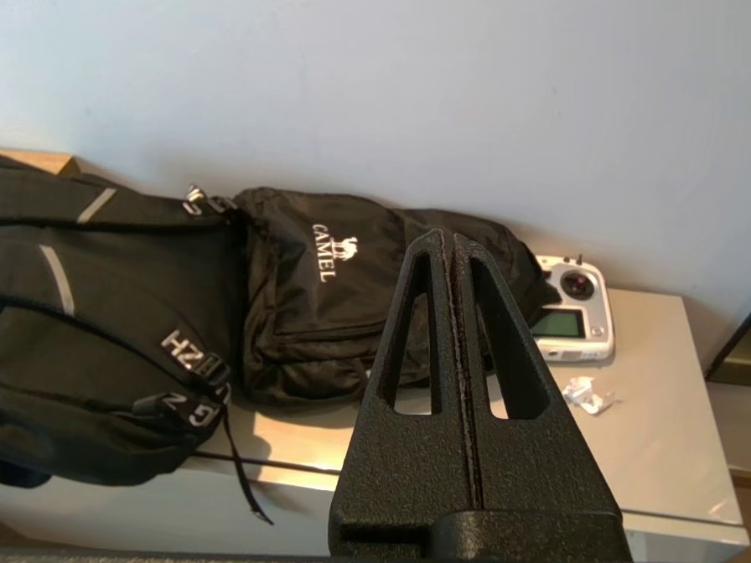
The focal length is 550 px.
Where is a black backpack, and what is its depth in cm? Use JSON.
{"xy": [57, 283], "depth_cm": 48.3}
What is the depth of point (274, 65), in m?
0.62
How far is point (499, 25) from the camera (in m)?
0.56
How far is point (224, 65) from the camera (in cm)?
62.8
